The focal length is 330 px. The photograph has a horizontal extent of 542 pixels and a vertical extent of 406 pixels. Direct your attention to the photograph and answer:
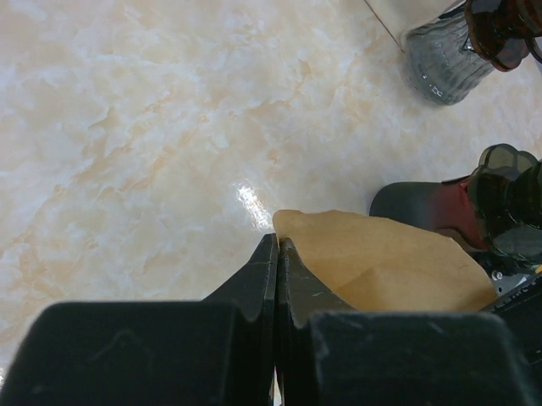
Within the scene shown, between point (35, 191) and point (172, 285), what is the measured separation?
0.132 metres

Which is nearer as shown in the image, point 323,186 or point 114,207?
point 114,207

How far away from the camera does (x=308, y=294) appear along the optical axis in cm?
8.3

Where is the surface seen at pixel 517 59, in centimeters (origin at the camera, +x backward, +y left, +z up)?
(-35.2, -26.0, 15.5)

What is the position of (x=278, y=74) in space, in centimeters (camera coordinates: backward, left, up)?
(-35.5, -0.3, 14.0)

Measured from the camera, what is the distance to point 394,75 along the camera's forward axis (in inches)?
16.56

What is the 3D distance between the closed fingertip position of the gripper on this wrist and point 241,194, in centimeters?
17.9

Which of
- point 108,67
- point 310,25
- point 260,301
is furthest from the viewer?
point 310,25

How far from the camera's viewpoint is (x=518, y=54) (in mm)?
351

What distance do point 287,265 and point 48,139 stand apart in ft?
0.840

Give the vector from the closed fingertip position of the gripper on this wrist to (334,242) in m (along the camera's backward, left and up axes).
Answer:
(-0.011, -0.027, 0.000)

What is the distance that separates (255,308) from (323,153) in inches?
12.12

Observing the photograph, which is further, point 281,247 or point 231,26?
point 231,26

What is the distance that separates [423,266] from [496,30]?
319 millimetres

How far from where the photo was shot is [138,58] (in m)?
0.301

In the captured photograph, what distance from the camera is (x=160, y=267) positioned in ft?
0.938

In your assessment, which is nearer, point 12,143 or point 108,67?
point 12,143

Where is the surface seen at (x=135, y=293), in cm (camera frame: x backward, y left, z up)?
(-27.6, 11.7, -7.5)

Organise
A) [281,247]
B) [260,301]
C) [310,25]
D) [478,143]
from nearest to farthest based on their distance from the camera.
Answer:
[260,301] → [281,247] → [310,25] → [478,143]

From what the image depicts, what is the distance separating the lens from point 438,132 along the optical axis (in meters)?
0.438

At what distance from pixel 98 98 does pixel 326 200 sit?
0.780 feet

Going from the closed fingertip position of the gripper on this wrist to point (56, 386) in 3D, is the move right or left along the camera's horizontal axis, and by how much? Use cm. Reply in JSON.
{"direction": "left", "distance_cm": 2.1}

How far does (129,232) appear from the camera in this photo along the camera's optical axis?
0.280 metres

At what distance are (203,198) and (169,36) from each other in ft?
0.523

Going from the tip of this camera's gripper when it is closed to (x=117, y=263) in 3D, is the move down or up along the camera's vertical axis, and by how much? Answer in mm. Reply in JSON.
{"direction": "down", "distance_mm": 31}

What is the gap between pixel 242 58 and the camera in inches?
13.44

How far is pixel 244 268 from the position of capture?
4.09 inches
